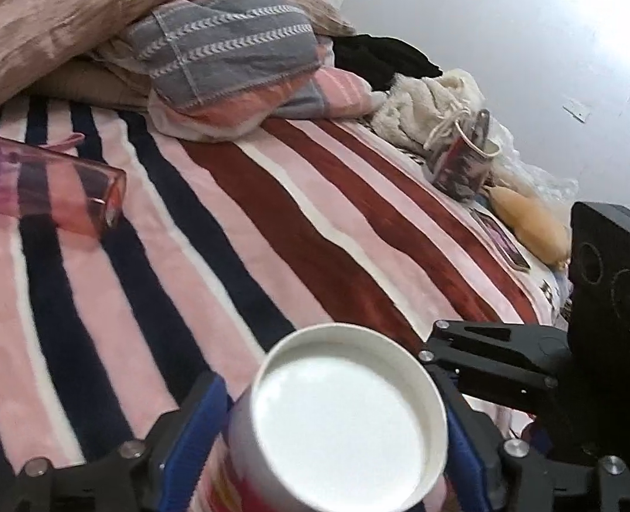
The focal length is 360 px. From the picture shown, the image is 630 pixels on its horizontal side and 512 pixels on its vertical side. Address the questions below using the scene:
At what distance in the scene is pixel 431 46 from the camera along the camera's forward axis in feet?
7.113

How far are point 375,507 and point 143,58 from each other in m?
0.510

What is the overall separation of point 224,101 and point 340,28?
58.0 centimetres

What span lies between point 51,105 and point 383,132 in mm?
662

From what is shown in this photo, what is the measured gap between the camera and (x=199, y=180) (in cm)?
35.3

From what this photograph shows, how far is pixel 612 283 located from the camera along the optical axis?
9.8 cm

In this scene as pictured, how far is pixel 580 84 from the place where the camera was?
5.016 ft

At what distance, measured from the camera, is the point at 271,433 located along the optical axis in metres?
0.085

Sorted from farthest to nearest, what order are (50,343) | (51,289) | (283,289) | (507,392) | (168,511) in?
(283,289), (51,289), (50,343), (507,392), (168,511)

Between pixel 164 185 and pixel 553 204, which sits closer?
pixel 164 185

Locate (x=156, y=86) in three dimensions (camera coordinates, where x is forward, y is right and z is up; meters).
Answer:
(0.395, -0.204, 0.221)

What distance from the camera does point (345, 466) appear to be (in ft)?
0.271

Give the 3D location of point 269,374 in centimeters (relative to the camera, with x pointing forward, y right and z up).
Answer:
(9.6, -1.3, -3.3)

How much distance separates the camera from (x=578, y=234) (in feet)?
0.385

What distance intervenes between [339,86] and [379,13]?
93.76 inches

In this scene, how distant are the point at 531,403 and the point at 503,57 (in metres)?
2.455

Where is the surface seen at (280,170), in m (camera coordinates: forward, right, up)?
(0.431, -0.042, 0.104)

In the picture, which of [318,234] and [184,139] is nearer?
[318,234]

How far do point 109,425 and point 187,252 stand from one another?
5.98 inches

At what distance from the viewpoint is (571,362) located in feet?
0.428

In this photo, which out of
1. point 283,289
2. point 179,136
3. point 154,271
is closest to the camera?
point 154,271

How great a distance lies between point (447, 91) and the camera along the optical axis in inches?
28.87

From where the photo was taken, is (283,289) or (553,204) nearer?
(283,289)
